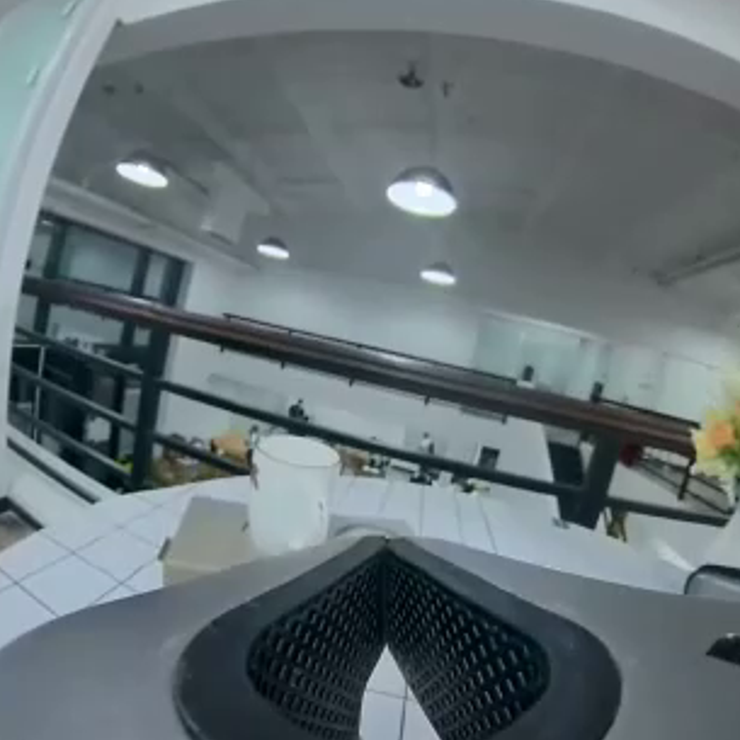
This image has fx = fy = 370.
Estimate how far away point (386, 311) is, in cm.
611.5
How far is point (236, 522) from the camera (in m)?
0.32
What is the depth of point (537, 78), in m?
2.28
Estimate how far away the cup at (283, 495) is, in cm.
29.9
